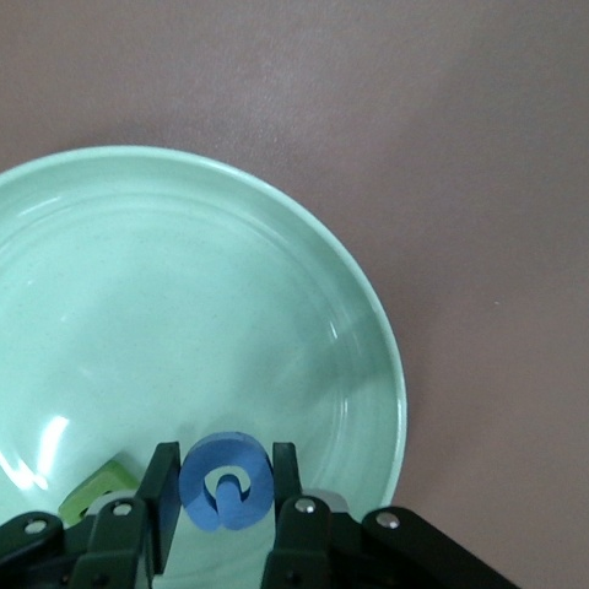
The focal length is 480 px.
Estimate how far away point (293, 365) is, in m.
0.191
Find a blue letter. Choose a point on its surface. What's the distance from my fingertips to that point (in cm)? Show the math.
Where the fingertips would meet: at (225, 469), depth ~ 16.4 cm
Blue letter: at (226, 482), depth ~ 14.8 cm
Forward = object depth - fingertip depth = 14.8 - 16.4 = -1.6 cm
Right of the fingertips ~ 0.1 cm
Down from the fingertips ~ -0.2 cm
Distance = sqrt(forward**2 + right**2 + down**2) = sqrt((-1.6)**2 + 0.1**2 + (-0.2)**2) = 1.6 cm
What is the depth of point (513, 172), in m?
0.184
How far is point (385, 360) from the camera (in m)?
0.170
